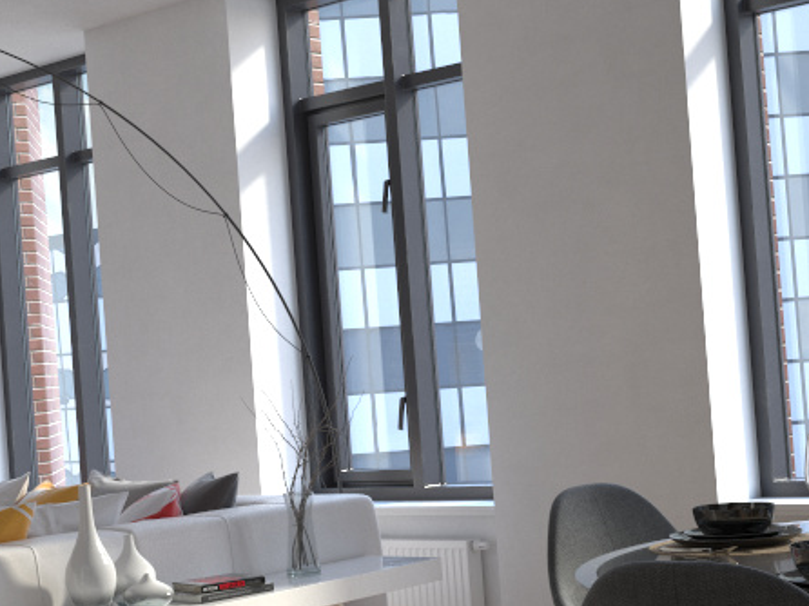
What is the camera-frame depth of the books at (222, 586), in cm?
514.5
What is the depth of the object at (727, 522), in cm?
317.6
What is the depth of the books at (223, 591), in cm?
516.2
